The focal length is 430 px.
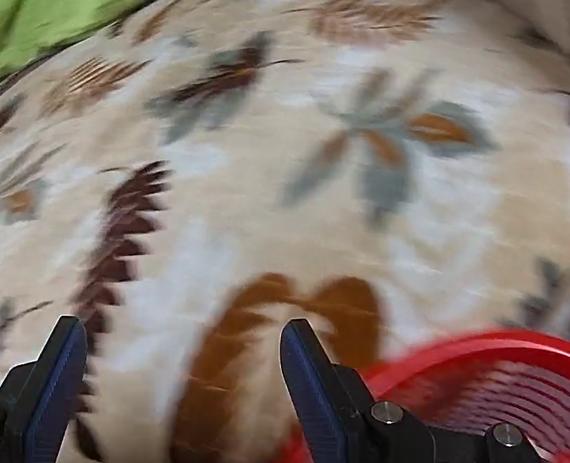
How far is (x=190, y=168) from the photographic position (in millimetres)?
325

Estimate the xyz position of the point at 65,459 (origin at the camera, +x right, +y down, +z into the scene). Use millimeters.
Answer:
(-121, 139, 207)

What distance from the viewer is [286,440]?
0.684 feet

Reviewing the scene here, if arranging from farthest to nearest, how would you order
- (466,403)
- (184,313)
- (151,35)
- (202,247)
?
(151,35) > (202,247) > (184,313) > (466,403)

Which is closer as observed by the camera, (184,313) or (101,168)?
(184,313)

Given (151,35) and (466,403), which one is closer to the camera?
(466,403)

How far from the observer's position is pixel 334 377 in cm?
9.1

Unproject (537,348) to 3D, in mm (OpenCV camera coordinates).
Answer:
(129, 57, 183)

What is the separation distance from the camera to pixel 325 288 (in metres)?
0.242

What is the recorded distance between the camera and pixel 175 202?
30.3cm

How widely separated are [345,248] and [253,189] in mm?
80

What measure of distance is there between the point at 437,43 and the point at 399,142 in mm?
148

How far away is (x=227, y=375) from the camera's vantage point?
0.731ft

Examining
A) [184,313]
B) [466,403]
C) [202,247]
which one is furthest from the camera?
[202,247]

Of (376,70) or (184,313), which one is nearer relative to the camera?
(184,313)

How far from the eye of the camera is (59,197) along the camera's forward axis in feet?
1.132

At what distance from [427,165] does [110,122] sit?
305mm

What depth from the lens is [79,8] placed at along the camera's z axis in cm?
57.4

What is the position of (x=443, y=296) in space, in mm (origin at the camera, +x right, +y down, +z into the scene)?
(90, 36, 230)

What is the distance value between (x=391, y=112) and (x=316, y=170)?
80 millimetres

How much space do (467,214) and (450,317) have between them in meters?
0.065

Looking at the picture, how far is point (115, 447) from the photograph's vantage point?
0.210 meters

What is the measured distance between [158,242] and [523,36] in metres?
0.380
